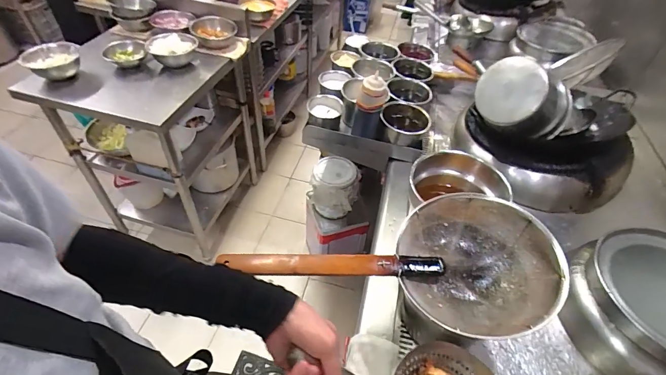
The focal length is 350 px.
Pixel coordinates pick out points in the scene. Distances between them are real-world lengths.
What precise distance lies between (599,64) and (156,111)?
4.433 feet

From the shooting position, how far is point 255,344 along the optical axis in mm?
1395

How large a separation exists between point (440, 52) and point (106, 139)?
160.4cm

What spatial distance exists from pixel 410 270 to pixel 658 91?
1.41m

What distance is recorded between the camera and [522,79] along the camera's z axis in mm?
884

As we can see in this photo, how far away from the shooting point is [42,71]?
112.0cm

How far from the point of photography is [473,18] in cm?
177.7

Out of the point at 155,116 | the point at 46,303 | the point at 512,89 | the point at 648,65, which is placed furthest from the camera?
the point at 648,65

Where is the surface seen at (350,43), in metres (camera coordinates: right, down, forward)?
(0.073, -0.584, 1.408)

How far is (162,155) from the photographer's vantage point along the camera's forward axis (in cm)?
125.5

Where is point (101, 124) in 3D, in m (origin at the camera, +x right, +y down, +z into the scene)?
(-0.950, -0.259, 1.422)

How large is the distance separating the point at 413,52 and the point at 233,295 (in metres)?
1.24

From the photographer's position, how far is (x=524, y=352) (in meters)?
0.77

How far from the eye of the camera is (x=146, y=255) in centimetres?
42.0

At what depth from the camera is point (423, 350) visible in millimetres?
596

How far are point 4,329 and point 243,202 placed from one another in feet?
5.95

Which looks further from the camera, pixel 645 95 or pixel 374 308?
pixel 645 95

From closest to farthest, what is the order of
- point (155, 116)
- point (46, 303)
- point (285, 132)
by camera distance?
point (46, 303), point (155, 116), point (285, 132)

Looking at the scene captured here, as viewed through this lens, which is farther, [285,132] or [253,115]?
[285,132]

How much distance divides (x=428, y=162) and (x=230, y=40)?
0.96m

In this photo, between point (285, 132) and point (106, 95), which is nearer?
point (106, 95)

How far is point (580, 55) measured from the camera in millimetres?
1160

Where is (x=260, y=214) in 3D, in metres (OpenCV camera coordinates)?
(-0.403, 0.150, 1.918)
